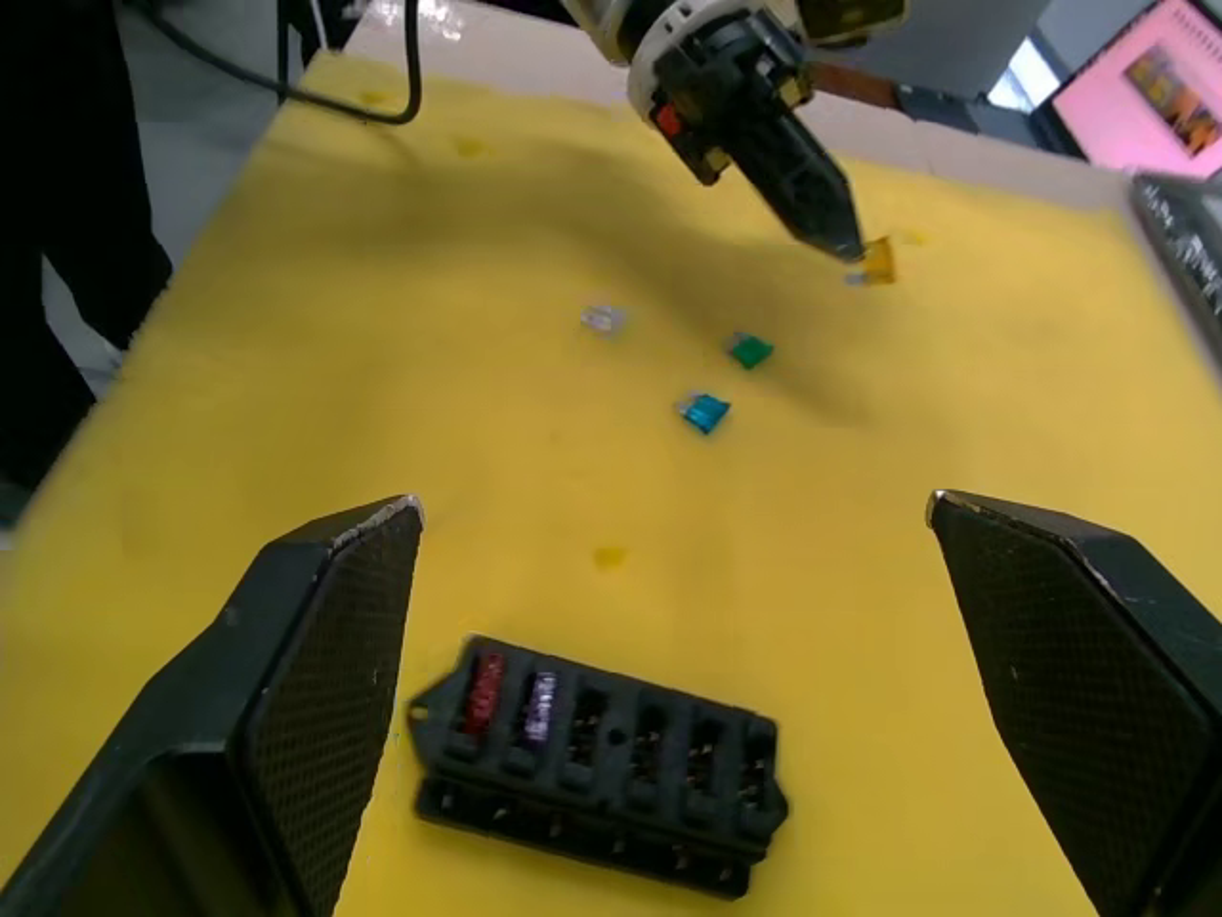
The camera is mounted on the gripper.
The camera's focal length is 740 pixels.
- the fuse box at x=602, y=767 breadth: 1.8 inches.
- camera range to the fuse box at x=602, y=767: 7.3 inches.
